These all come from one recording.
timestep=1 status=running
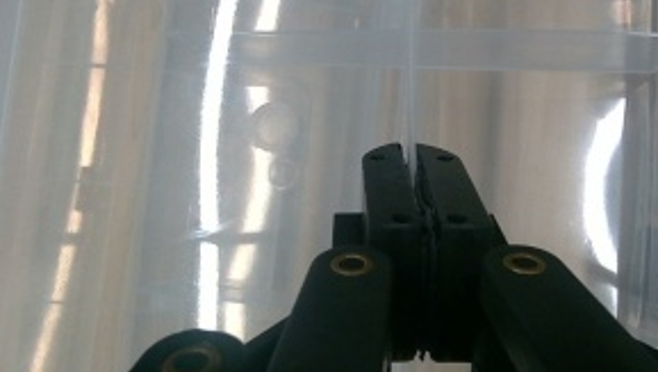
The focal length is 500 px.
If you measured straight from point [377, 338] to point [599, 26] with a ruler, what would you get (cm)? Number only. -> 27.0
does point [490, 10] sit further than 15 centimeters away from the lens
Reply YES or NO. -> YES
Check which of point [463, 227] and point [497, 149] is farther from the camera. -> point [497, 149]
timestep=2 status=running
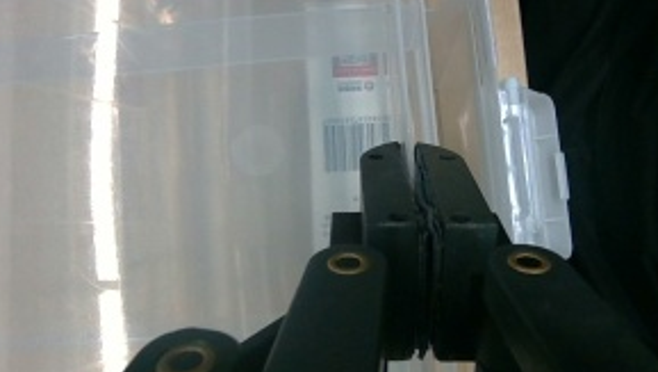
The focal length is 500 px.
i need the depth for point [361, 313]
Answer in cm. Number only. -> 6.6
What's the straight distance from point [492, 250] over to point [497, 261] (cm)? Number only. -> 0.6
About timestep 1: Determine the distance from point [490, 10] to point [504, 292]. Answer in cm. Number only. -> 25.2
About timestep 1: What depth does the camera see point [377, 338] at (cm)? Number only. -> 6.4
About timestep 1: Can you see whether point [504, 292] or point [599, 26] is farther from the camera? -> point [599, 26]
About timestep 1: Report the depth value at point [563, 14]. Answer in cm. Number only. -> 27.0
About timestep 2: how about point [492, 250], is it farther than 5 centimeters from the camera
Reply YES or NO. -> YES
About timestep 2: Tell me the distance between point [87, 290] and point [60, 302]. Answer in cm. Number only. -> 1.3
